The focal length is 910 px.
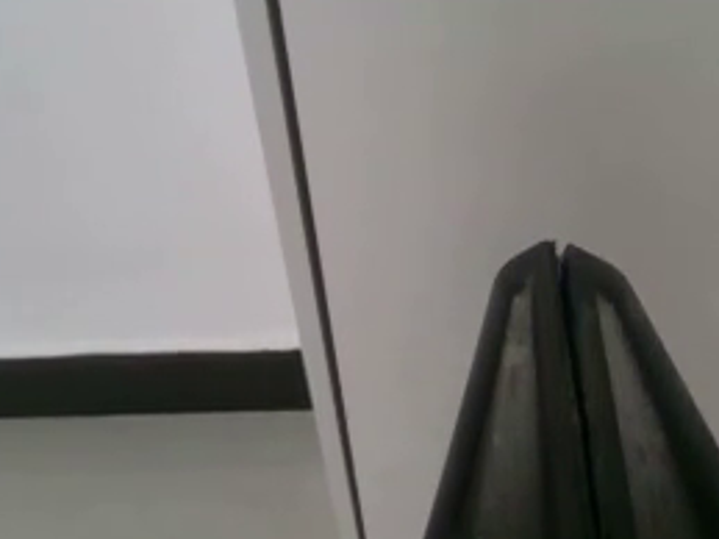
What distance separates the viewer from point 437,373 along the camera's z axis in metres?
0.404

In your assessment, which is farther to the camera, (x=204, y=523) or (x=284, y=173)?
(x=204, y=523)

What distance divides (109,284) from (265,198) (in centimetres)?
16.8

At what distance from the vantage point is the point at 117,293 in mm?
808

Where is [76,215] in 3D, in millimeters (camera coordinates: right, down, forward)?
(-220, -42, 756)

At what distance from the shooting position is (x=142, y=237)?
766 mm

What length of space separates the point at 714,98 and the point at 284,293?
52.6cm

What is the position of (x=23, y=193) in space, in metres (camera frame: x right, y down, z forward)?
(-0.255, -0.058, 0.746)

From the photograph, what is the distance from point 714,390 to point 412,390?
14.3 cm

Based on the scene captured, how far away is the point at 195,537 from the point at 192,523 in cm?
1.5

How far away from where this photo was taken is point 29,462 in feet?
2.849

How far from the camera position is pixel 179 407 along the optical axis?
34.75 inches

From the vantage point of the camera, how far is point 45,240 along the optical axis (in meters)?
0.776

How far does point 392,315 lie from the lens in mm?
383

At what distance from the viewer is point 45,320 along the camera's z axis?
32.86 inches

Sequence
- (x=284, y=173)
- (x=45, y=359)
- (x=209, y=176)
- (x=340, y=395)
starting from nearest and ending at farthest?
(x=284, y=173)
(x=340, y=395)
(x=209, y=176)
(x=45, y=359)

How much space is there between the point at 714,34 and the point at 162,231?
54.3cm

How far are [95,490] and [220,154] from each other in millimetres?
338

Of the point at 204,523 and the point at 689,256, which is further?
the point at 204,523

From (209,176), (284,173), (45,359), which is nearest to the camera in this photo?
(284,173)

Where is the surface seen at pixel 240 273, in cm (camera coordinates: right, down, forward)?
(-9.7, 0.4, 78.5)

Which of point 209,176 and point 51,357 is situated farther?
point 51,357

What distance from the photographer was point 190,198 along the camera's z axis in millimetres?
737
